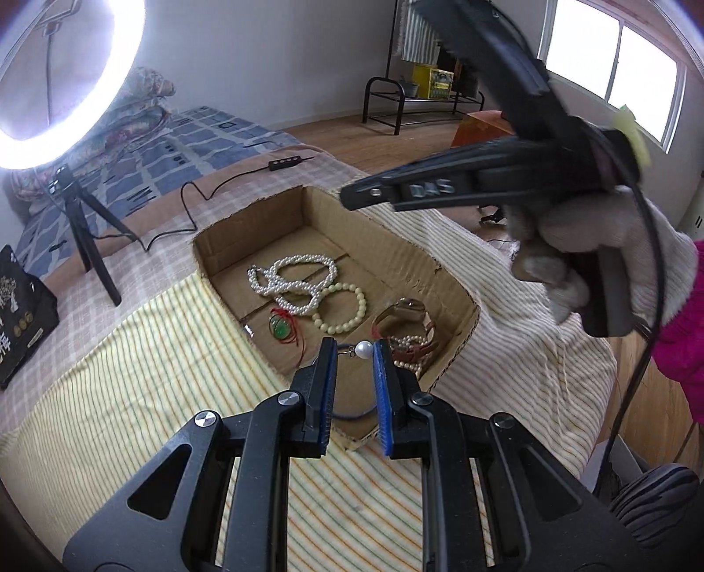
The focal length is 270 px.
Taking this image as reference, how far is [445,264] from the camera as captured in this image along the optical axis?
0.342m

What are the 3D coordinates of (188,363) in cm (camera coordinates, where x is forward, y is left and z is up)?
(22.4, 16.3, -8.5)

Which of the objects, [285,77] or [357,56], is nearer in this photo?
[285,77]

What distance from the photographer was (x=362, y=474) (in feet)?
0.580

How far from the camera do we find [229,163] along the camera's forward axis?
0.541 metres

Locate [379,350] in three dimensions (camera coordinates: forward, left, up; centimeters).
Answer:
(11.0, -1.1, -3.0)

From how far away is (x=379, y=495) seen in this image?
0.165 m

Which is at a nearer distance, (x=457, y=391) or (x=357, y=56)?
(x=457, y=391)

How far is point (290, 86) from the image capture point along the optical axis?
1.426 m

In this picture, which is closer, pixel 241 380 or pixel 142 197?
pixel 241 380

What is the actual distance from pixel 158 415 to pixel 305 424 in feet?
0.723

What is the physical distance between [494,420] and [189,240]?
40.6cm

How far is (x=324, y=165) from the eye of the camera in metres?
0.500

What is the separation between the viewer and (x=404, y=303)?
253 millimetres

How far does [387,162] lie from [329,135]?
0.503 metres

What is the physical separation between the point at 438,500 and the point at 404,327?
22.5cm

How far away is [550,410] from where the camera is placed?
210 millimetres

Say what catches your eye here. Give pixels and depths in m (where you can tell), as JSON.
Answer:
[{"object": "pearl earring", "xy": [364, 349]}, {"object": "pearl necklace", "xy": [290, 281]}, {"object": "open cardboard box", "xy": [387, 246], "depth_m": 0.288}, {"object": "striped cloth", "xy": [145, 352], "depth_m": 0.220}]
